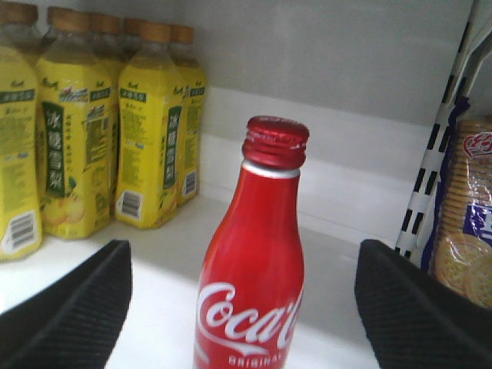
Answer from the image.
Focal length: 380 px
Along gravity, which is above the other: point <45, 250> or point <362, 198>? point <362, 198>
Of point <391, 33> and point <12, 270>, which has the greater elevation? point <391, 33>
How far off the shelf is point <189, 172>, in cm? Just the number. 4.5
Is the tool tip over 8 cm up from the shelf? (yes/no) Yes.
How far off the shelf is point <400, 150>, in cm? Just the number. 12.5
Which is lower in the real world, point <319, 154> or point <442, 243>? point <442, 243>
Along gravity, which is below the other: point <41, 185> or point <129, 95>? point <41, 185>
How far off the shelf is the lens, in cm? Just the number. 22.5
